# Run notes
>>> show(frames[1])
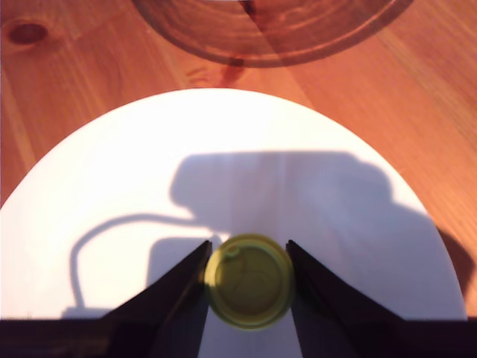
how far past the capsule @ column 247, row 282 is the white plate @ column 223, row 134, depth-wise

0.05 m

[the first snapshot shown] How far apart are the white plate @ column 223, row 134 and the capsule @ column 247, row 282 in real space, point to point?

0.07 m

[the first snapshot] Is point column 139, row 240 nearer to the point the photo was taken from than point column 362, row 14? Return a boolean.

true

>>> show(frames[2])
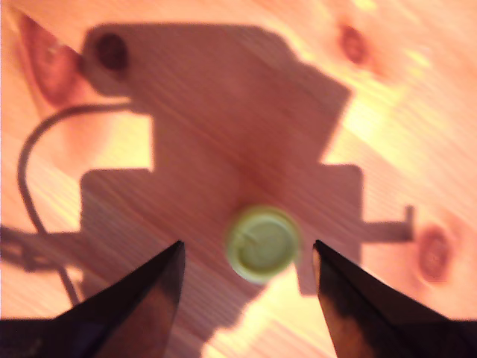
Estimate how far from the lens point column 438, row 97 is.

0.16 m

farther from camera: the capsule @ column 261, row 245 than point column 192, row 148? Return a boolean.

false

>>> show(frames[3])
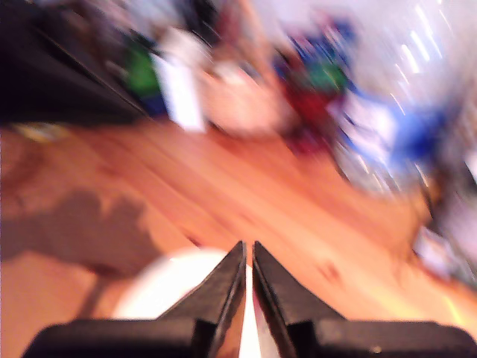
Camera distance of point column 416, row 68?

0.45 m

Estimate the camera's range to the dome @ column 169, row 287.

0.46 m

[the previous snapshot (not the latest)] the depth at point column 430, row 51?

0.16 m

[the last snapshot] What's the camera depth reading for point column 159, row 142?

0.72 m

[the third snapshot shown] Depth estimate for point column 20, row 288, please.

0.48 m

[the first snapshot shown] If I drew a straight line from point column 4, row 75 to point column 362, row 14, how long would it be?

0.21 m

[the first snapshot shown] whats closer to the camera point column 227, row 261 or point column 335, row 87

point column 227, row 261

